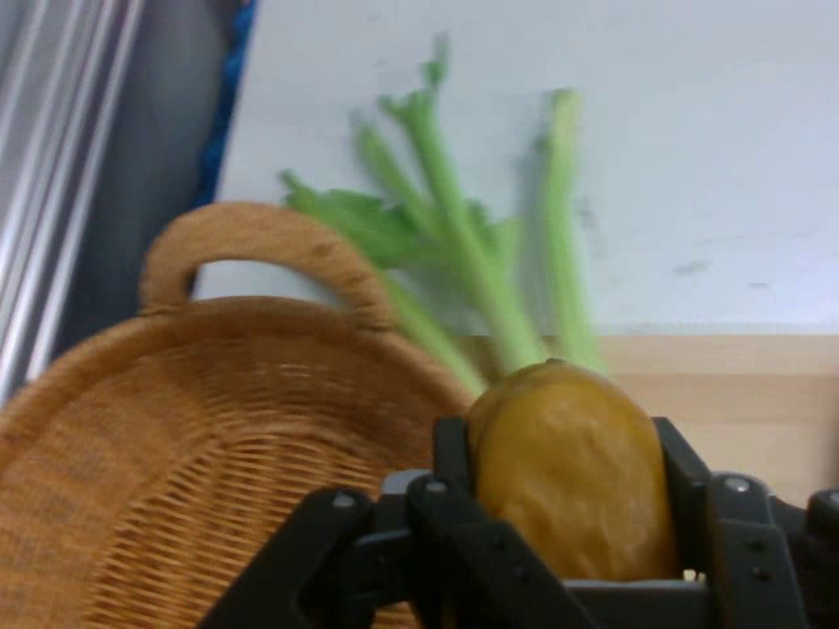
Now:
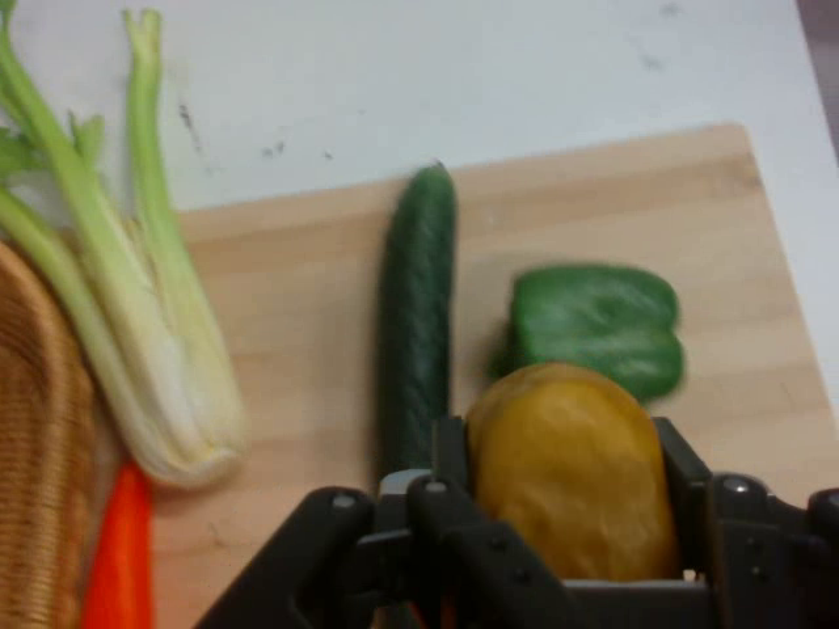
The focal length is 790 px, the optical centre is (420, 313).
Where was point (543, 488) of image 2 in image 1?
moved
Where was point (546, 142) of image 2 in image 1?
out of view
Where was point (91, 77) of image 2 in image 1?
[482, 151]
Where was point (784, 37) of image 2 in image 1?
out of view
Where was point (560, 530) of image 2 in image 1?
moved
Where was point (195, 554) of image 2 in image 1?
out of view
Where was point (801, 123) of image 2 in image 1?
out of view
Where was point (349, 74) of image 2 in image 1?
[786, 191]
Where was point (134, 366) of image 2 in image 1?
hidden
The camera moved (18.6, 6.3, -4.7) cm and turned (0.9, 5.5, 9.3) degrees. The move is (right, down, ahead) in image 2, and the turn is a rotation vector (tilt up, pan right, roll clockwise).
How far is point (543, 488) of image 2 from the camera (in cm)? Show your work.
Match in image 1: it moved, so can't triangulate
Depth by eye ~ 15.0 cm
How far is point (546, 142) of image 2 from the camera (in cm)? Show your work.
Match in image 1: out of view, so can't triangulate
Depth by eye ~ 46.0 cm
